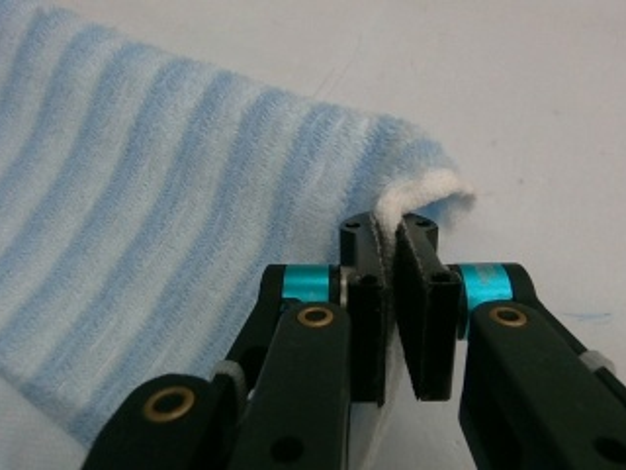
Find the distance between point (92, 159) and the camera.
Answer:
~17.4 cm
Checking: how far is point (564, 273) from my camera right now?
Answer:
~12.5 cm
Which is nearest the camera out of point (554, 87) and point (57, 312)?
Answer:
point (57, 312)
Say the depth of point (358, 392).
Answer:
~8.3 cm
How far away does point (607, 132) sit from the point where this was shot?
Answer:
~15.0 cm
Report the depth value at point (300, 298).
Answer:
~8.5 cm
